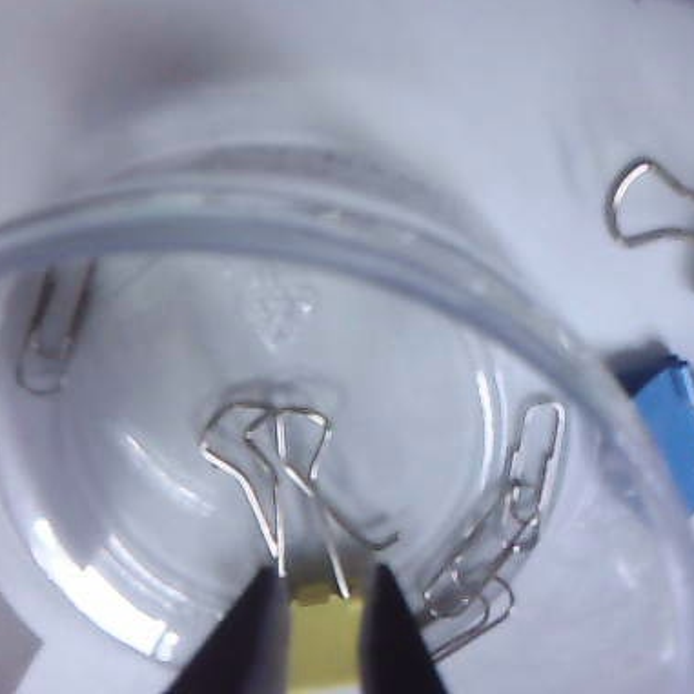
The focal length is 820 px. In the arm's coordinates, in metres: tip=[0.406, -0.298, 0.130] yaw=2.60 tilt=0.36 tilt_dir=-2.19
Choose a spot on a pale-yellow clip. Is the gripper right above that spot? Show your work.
Pale-yellow clip: at (321, 640)
Where the gripper would land: (347, 449)
Gap right in the picture ≈ -0.003 m
Gap up in the picture ≈ -0.028 m
Picture right, in the arm's axes = (cos(yaw), sin(yaw)) = (cos(2.60), sin(2.60)) = (-0.857, 0.516)
Picture up, in the arm's axes = (-sin(yaw), cos(yaw)) = (-0.516, -0.857)
Move = gap right · picture right + gap up · picture up = -0.003 · (-0.857, 0.516) + (-0.028) · (-0.516, -0.857) = (0.017, 0.022) m
New position = tip + move = (0.406, -0.298) + (0.017, 0.022) = (0.423, -0.276) m
Length of the move = √(0.017² + 0.022²) = 0.028 m
Lined up (within 0.02 m)? 0.028 ≥ 0.02, so no
